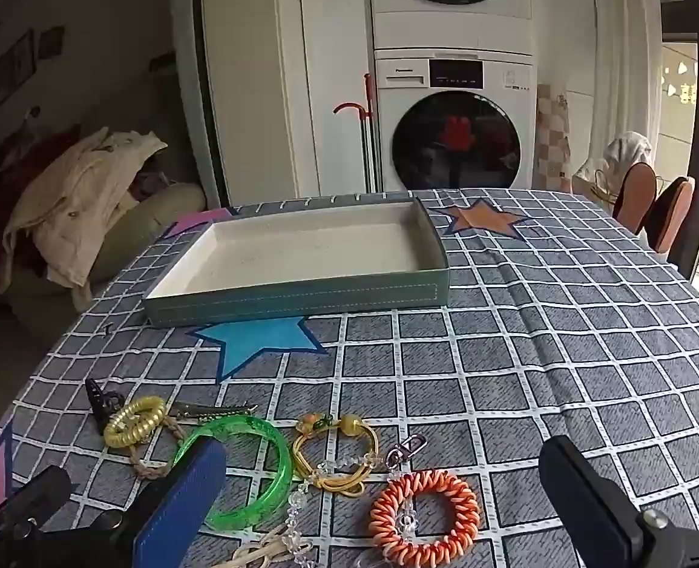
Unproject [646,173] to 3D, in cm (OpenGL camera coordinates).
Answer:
(75.6, 32.4, -71.5)

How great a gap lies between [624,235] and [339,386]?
1.511 ft

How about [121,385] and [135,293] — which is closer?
[121,385]

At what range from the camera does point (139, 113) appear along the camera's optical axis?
1370 millimetres

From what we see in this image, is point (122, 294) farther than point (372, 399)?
Yes

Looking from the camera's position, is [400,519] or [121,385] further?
[121,385]

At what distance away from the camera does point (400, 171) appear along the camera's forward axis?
1397mm

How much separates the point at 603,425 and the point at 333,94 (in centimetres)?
142.6

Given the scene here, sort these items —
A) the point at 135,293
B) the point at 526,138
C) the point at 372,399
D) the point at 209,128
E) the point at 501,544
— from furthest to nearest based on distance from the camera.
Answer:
the point at 526,138 → the point at 209,128 → the point at 135,293 → the point at 372,399 → the point at 501,544

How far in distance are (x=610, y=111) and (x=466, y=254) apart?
1.131 m

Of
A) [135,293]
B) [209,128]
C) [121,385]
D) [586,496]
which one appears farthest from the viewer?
[209,128]

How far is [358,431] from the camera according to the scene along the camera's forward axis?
208 millimetres

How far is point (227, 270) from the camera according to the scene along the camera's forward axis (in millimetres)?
422

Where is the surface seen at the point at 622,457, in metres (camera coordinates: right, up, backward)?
(0.163, -0.099, -0.160)

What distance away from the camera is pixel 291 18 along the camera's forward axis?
105.4 centimetres

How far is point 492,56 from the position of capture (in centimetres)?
111.4

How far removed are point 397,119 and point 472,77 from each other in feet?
1.090

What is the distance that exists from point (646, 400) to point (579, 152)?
5.007 feet

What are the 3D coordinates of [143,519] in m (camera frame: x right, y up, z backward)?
(-0.045, -0.047, -0.058)

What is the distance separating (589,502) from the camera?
62 mm

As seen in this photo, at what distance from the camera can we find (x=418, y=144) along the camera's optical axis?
1.333 m

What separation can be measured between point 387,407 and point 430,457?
0.046 m

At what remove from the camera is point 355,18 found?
1.147 m
